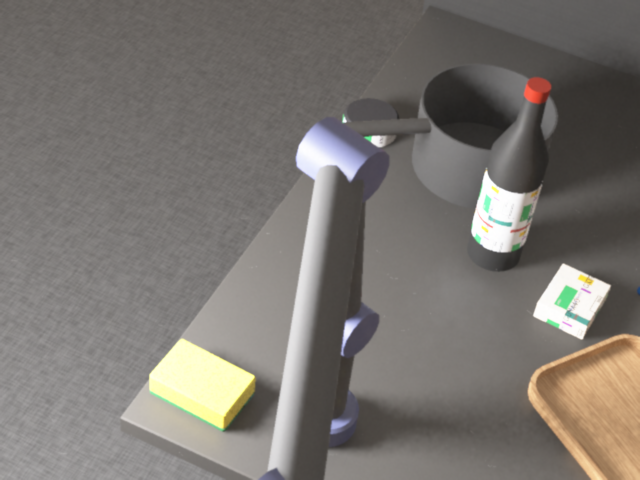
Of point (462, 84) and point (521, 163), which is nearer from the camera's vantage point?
point (521, 163)

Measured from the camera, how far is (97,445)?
7.795 ft

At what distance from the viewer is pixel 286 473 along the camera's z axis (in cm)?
101.4

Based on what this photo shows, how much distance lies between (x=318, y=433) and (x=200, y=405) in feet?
1.629

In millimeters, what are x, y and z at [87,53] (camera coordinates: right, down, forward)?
(-591, -474, 3200)

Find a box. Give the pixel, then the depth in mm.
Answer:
[572,301], 1689 mm

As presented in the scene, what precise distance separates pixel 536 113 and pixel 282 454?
0.715 m

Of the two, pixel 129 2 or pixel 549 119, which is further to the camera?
pixel 129 2

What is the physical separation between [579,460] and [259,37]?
6.581ft

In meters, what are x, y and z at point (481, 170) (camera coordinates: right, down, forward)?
(0.229, -0.098, 1.784)

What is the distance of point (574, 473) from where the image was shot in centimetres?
152.8

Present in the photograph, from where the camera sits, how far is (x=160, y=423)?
1524 millimetres

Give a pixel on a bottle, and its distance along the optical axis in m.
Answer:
(511, 185), 1.639 m

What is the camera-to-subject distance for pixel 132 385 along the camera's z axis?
97.69 inches

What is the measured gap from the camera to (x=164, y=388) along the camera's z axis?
1529 millimetres

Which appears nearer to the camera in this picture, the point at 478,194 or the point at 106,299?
the point at 478,194

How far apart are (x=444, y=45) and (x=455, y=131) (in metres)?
0.226

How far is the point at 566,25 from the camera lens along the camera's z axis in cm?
210.1

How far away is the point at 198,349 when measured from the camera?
1.564 m
